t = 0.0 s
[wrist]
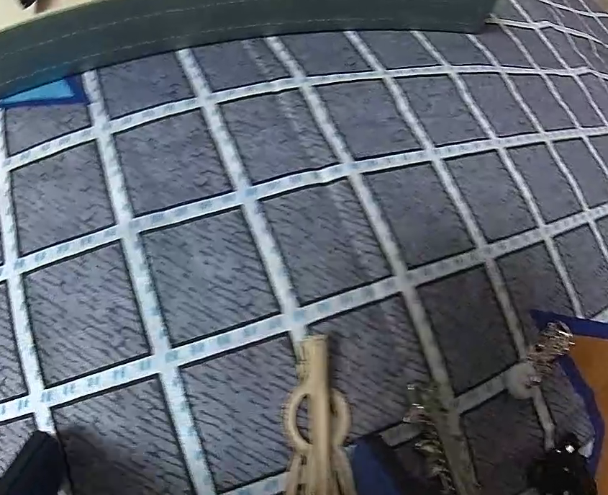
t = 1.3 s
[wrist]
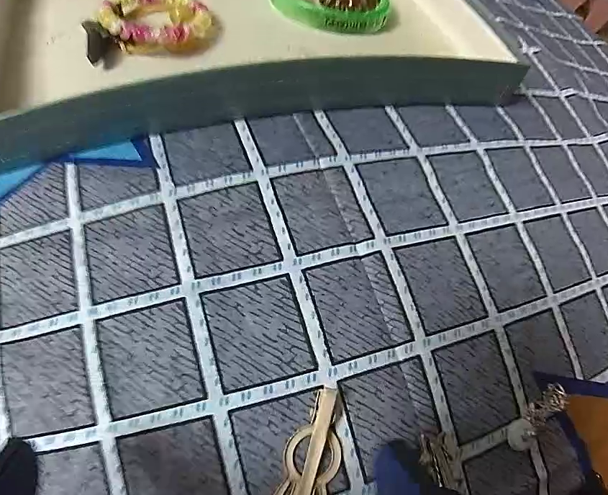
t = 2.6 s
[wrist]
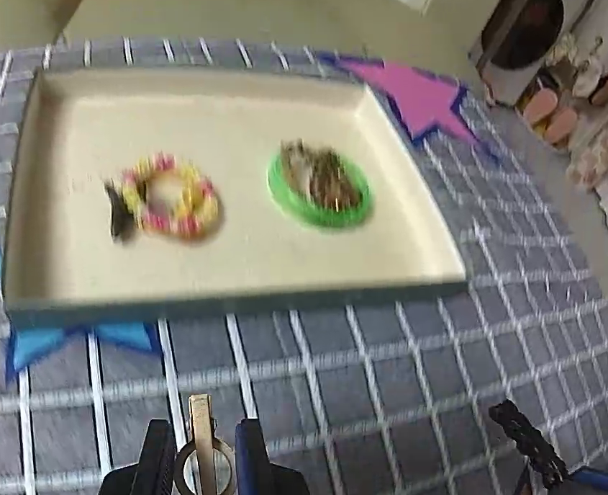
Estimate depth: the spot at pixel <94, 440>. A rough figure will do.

0.18 m

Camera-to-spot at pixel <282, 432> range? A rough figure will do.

0.22 m

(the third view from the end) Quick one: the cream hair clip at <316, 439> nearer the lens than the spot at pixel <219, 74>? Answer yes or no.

Yes

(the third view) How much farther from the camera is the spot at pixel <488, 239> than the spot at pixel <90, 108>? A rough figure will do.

0.07 m

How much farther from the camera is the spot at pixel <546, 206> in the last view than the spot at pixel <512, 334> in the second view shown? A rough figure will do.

0.31 m

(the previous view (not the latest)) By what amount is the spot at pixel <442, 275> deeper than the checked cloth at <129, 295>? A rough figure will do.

0.03 m

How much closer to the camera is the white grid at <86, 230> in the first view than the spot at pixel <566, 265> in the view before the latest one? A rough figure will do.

0.07 m

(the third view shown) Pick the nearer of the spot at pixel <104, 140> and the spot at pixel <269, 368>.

The spot at pixel <269, 368>

